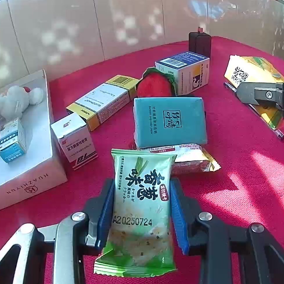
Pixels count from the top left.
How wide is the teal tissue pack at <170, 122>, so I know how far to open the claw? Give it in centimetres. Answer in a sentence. From the image, the width of the teal tissue pack at <170, 122> is estimated at 4.9 centimetres.
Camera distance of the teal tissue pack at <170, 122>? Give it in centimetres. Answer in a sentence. From the lens, the teal tissue pack at <170, 122> is about 17.4 centimetres away.
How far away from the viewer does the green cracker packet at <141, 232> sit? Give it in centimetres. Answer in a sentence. Along the camera's viewing axis, the green cracker packet at <141, 232> is 9.7 centimetres out.
